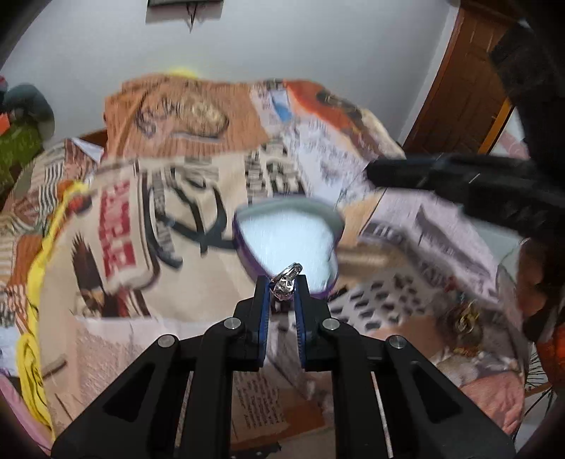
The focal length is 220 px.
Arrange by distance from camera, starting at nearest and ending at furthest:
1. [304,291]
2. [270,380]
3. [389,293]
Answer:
1. [304,291]
2. [270,380]
3. [389,293]

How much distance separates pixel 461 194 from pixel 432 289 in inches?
5.57

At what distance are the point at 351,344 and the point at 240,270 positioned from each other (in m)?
0.14

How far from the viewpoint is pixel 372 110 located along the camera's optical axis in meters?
1.59

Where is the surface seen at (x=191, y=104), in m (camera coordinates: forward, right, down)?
(0.397, -0.204, -0.275)

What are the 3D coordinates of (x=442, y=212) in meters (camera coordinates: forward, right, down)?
(0.303, 0.279, -0.026)

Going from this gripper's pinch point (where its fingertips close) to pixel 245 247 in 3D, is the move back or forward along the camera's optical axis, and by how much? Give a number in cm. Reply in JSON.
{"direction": "forward", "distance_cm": 3.7}

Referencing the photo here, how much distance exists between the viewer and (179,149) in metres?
0.35

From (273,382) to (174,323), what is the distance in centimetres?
8.3

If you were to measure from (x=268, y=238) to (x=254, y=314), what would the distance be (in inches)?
4.07

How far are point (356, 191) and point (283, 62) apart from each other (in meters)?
1.27

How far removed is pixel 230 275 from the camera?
18.1 centimetres

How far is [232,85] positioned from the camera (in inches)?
22.69

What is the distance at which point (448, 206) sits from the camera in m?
0.33

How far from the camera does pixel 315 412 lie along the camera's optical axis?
110 millimetres

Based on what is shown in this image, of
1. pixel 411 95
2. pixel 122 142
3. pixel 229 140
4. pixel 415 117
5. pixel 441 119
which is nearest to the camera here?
pixel 122 142

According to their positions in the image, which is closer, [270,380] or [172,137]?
[270,380]

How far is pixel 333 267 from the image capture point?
0.17 m

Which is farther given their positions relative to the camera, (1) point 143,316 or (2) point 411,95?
(2) point 411,95

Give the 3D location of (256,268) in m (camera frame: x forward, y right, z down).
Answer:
(0.164, -0.020, 0.031)

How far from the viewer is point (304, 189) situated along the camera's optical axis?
0.26 metres

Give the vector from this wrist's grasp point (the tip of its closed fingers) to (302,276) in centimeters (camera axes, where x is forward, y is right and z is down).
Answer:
(-1.5, 1.1, -0.8)

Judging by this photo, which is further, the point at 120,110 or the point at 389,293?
the point at 120,110

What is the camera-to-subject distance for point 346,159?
0.32 meters

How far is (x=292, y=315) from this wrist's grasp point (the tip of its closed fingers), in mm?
53

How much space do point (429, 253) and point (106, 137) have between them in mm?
609

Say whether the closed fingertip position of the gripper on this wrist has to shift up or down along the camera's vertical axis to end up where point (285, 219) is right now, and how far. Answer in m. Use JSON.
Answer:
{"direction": "up", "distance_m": 0.042}
